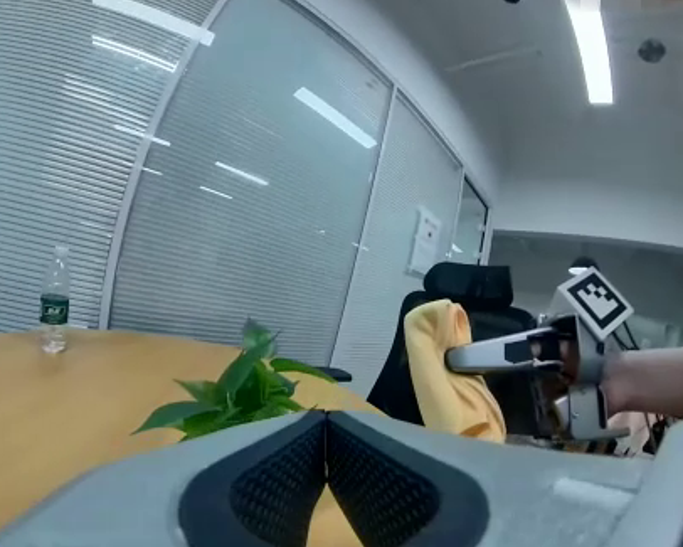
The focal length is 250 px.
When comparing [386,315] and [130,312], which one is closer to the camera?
[130,312]

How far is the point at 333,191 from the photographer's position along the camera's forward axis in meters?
1.27

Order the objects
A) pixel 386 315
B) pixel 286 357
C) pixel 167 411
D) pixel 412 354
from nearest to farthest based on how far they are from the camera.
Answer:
pixel 167 411 → pixel 412 354 → pixel 286 357 → pixel 386 315

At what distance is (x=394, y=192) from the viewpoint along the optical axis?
1.59 metres

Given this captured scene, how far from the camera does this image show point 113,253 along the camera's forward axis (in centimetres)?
67.1

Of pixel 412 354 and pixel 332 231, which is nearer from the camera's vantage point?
pixel 412 354

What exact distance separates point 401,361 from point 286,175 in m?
0.92

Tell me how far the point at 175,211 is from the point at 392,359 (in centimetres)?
100.1

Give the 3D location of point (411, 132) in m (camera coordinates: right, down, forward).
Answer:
(0.501, -1.008, 1.671)

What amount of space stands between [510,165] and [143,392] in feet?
13.04

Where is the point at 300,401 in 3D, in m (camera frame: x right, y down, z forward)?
(-0.097, 0.307, 0.560)

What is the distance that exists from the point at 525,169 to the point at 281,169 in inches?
126.00

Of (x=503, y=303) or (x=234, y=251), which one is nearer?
(x=503, y=303)

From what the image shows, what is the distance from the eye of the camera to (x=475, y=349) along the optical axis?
0.730ft

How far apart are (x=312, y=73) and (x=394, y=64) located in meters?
0.80

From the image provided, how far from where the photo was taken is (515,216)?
2749 millimetres

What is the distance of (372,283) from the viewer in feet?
5.03

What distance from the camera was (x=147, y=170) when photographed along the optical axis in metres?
0.72

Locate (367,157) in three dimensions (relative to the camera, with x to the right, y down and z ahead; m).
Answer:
(0.153, -0.668, 1.398)

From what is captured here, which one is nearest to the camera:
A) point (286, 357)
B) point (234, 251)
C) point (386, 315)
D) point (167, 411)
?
point (167, 411)

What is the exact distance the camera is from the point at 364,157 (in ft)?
4.53

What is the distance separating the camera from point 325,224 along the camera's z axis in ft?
4.12

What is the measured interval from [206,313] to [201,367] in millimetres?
418
